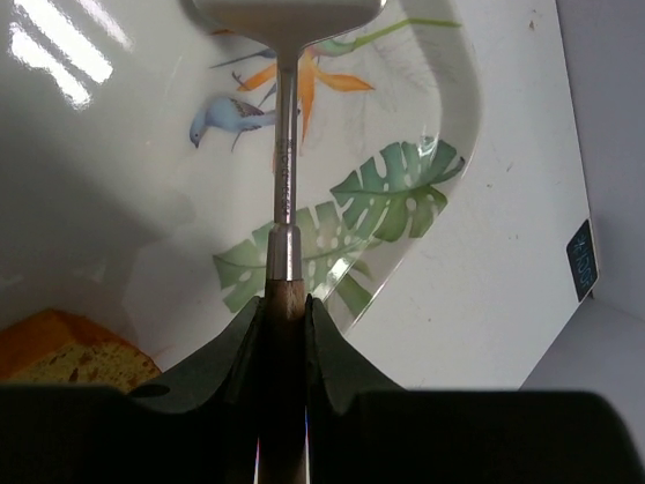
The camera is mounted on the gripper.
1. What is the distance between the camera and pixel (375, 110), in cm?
19.9 cm
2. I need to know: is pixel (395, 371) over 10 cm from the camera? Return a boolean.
true
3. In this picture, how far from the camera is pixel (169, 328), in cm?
17.4 cm
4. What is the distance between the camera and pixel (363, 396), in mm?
34 mm
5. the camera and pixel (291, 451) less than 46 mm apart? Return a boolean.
false
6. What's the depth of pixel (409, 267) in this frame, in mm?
265 mm
